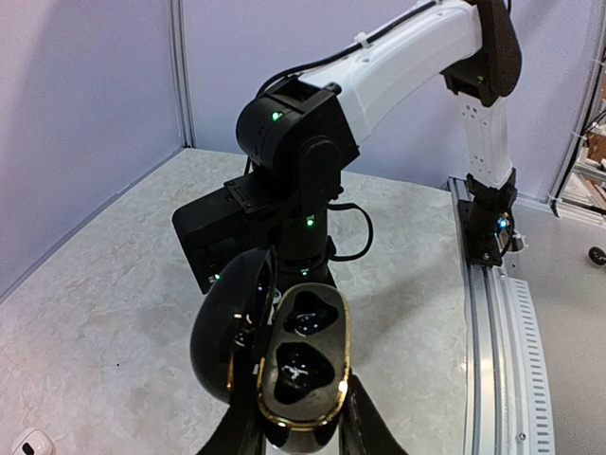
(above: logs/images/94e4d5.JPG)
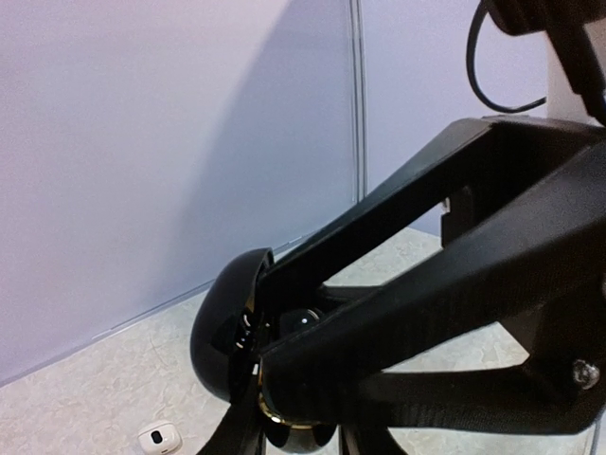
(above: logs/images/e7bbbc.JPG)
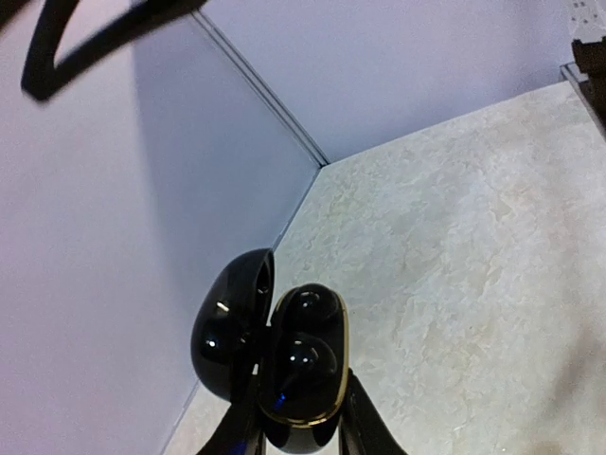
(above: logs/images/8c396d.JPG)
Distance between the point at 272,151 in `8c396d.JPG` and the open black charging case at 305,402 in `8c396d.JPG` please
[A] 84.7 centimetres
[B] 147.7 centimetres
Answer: A
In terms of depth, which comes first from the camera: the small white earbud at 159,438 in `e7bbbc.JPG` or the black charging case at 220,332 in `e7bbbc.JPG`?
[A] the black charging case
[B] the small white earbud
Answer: A
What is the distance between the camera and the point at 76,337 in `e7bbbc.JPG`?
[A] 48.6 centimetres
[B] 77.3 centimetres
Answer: A
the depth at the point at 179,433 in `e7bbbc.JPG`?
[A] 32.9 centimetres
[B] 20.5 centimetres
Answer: A
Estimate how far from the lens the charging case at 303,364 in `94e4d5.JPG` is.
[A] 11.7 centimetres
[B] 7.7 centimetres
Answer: B
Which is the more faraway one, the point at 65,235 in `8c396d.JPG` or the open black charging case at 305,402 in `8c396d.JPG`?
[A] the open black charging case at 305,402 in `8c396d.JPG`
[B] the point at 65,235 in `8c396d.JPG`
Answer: B
